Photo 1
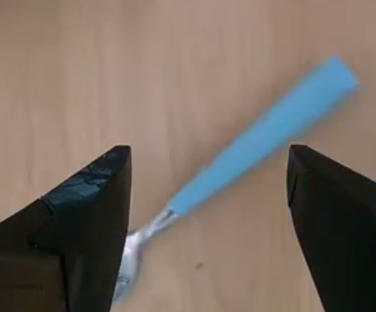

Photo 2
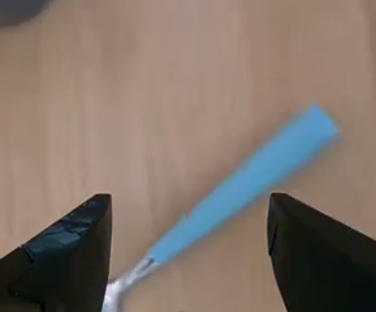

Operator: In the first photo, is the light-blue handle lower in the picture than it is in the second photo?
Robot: no
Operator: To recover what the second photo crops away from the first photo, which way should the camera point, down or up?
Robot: down
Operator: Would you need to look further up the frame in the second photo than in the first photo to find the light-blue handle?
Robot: no
